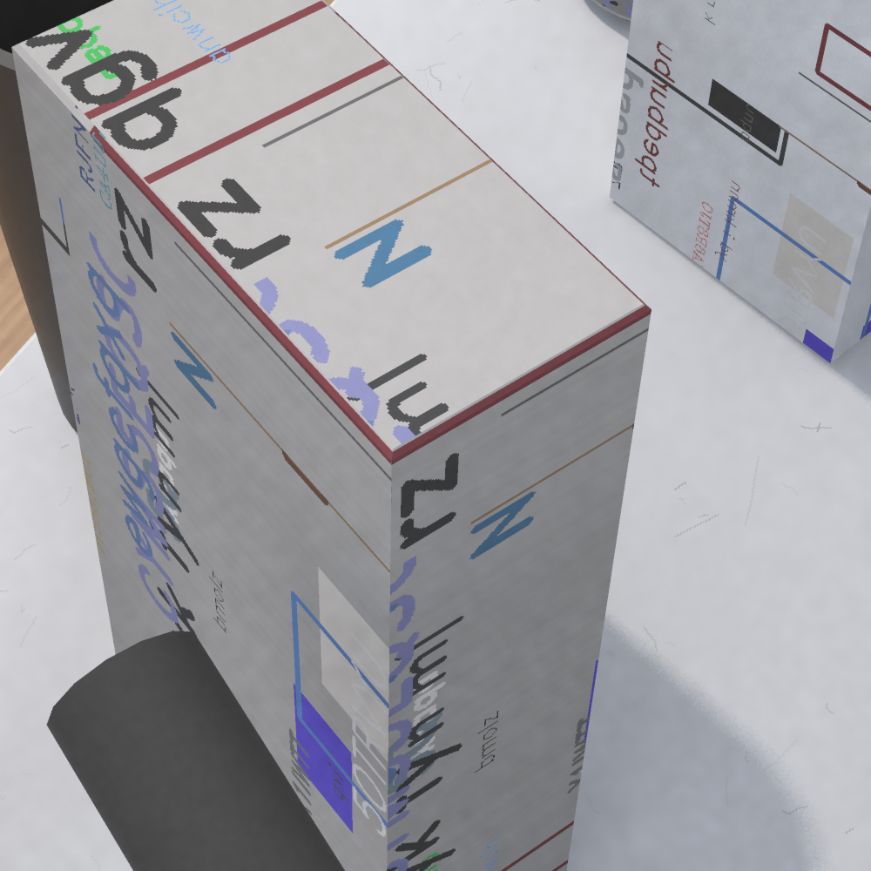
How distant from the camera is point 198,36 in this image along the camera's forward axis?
0.294 m

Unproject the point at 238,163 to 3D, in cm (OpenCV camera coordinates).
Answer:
(-2.5, -3.4, 27.9)

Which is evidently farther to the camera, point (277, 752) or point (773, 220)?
point (773, 220)

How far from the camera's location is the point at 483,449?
0.866 ft

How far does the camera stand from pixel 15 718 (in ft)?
1.339

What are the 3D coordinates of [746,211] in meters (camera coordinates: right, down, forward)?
(0.064, -0.046, 0.456)

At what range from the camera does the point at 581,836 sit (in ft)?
1.298

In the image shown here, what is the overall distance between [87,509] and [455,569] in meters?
0.172

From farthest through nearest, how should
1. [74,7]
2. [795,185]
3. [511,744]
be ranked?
1. [795,185]
2. [74,7]
3. [511,744]

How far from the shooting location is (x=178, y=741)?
0.871 feet

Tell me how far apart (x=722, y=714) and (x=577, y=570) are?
11.8 centimetres

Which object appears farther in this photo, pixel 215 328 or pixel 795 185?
pixel 795 185

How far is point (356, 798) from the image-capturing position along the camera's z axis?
1.075 ft

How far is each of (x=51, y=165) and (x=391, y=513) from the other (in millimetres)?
78

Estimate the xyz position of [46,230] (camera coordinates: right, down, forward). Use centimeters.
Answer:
(-5.6, -3.0, 31.9)

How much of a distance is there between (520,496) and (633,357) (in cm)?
2.3

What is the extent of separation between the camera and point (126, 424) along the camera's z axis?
33.3 cm

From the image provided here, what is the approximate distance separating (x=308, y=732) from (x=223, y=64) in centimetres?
10.2

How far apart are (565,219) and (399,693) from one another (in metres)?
0.213

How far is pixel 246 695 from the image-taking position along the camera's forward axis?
0.350 meters

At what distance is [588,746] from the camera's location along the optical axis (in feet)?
1.336

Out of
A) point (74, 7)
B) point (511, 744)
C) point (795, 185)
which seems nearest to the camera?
point (511, 744)
